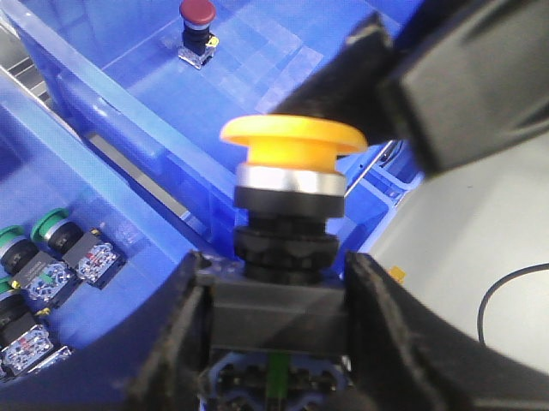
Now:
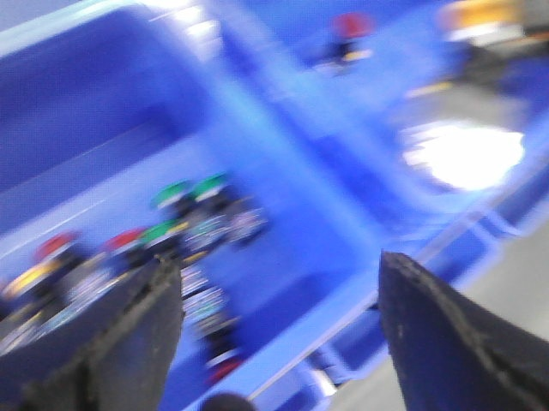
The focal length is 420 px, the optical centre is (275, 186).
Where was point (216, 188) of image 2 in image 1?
[53, 229]
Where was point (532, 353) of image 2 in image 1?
on the gripper
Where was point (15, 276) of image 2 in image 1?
out of view
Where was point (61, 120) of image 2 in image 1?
out of view
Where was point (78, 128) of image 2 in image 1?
out of view
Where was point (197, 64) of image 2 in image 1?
out of view
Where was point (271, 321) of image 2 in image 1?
hidden
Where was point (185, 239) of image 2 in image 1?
[24, 296]
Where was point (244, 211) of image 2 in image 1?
[90, 249]
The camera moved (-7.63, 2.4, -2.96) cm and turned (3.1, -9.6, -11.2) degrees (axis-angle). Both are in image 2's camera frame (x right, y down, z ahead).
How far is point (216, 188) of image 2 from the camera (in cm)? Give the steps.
In image 1: (53, 229)
Lens distortion: small
Corrected for the turn = (53, 229) rotated by (-3.1, 9.6, 11.2) degrees = (130, 214)
Disparity in x = 130 - 216 = -86 px
Pixels from centre = 130 - 275 = -145 px
Depth = (focal length * move right - pixels from centre * move ahead) / disparity = (420 * (-7.63) - (-145) * (-2.96)) / (-86) = (-3204.6 - 429.2) / (-86) = -3633.8 / (-86) = 42.3 cm
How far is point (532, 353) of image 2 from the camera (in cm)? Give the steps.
In image 1: it moves with the camera, so can't triangulate
Estimated depth: about 6.7 cm
